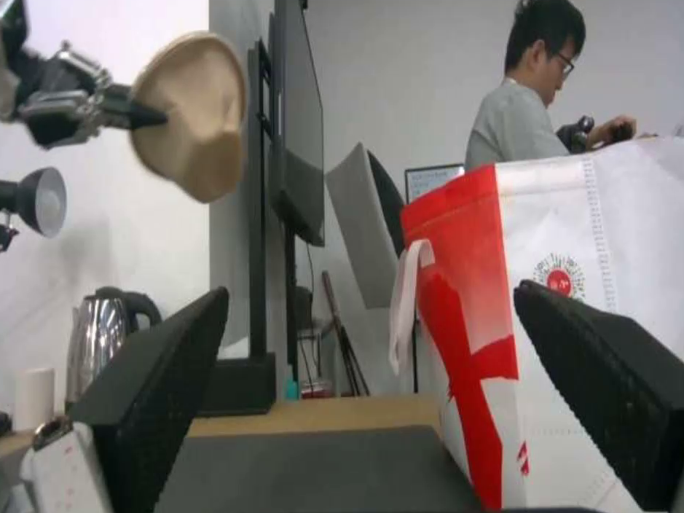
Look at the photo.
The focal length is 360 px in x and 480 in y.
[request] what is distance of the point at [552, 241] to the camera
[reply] The point at [552, 241] has a depth from the camera of 0.330 m.
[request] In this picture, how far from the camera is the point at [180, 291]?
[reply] The camera depth at the point at [180, 291] is 0.950 m.
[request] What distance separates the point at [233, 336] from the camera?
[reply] The point at [233, 336] lies at roughly 1.066 m from the camera.
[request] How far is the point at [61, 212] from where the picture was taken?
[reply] In this image, the depth of the point at [61, 212] is roughly 0.885 m.
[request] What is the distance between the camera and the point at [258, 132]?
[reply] In camera coordinates, the point at [258, 132] has a depth of 1.071 m.
